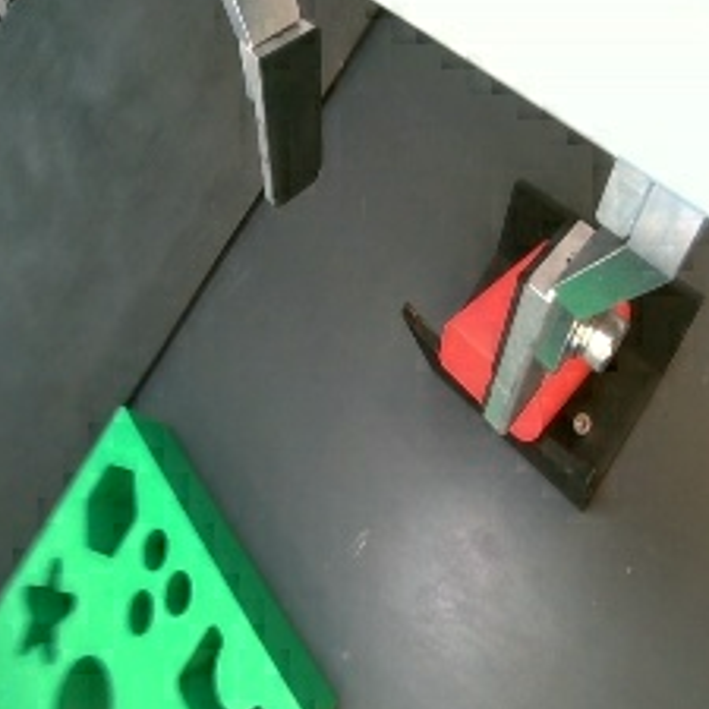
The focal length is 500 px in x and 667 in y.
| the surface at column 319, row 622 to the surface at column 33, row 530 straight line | 28.8 centimetres |
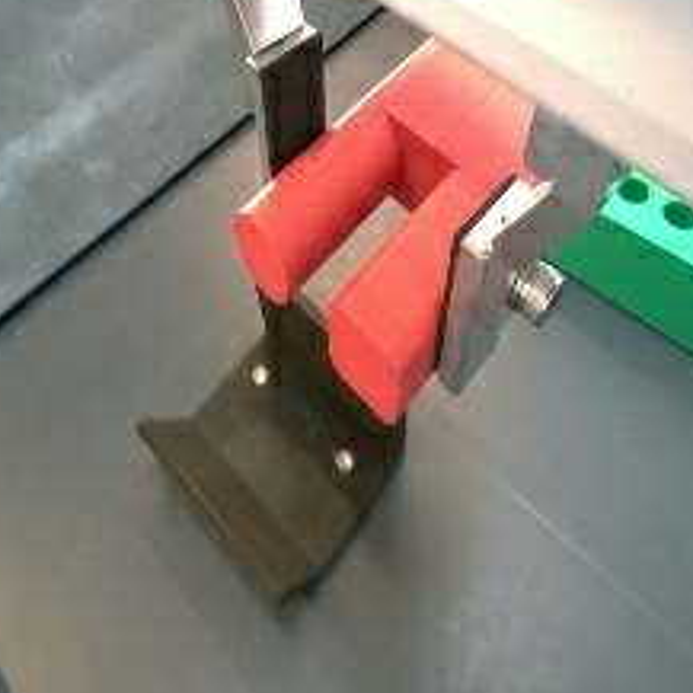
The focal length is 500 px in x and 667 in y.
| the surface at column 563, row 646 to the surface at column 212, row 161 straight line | 40.2 centimetres |
